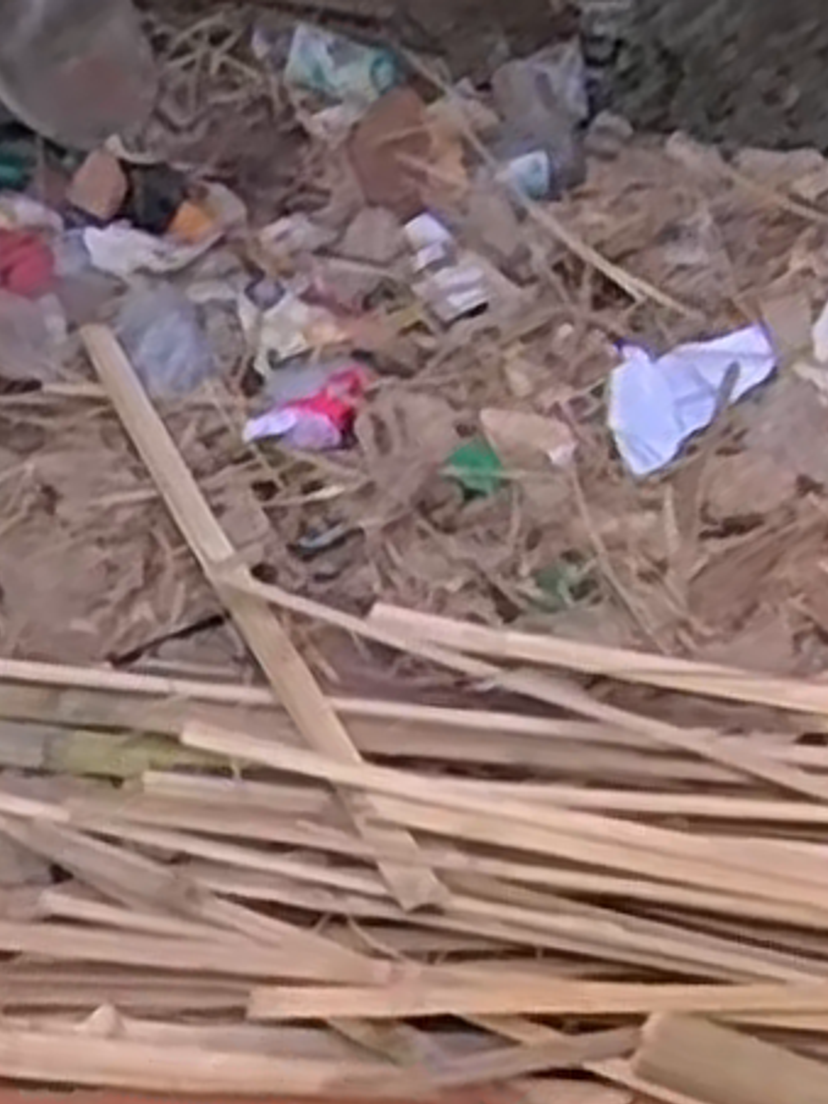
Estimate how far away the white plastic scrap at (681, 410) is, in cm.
132.0
